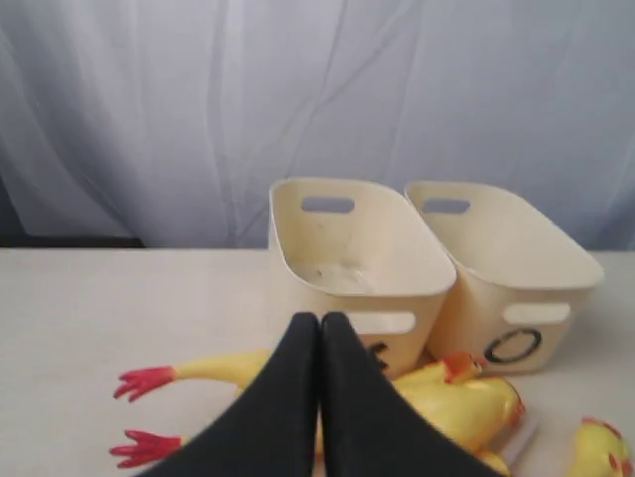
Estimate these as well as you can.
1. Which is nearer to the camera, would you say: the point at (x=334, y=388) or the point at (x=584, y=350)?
The point at (x=334, y=388)
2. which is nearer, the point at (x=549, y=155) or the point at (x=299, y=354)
The point at (x=299, y=354)
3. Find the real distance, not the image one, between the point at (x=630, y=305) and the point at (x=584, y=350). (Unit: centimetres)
18.0cm
